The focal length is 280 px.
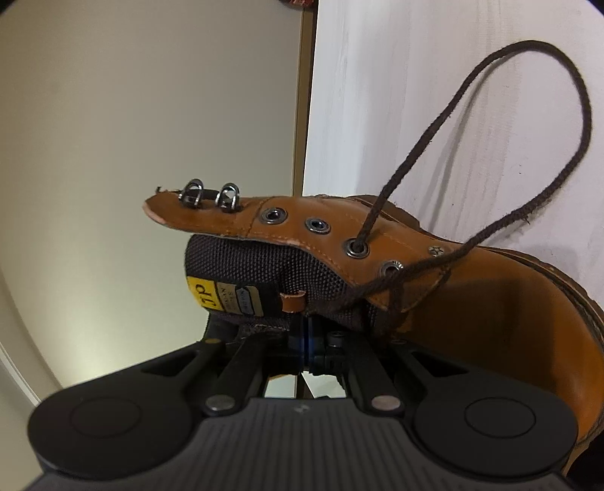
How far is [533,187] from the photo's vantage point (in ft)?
0.38

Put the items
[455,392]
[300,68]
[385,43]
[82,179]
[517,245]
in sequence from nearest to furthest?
[455,392] < [517,245] < [385,43] < [82,179] < [300,68]

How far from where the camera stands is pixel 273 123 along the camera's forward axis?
1622mm

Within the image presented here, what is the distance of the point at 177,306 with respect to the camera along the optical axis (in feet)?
5.99

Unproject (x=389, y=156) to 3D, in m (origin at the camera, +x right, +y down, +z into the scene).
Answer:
(0.071, -0.089, 0.227)

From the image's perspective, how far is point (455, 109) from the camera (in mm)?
153

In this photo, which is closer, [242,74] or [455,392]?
[455,392]

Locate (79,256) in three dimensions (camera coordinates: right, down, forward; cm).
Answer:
(-143.9, -1.7, 134.3)

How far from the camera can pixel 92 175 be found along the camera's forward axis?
122.8 cm

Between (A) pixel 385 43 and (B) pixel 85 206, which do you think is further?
(B) pixel 85 206

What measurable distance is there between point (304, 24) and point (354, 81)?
170.6 centimetres

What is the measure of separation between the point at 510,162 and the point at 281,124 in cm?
174.1

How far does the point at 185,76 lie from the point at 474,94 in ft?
5.45

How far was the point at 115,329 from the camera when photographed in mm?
1636

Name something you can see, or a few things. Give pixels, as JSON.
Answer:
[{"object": "boot", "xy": [471, 321]}, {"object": "lace", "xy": [587, 114]}]

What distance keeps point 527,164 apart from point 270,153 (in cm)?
174.7

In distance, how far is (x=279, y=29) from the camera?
1.31 metres

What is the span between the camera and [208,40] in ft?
3.90
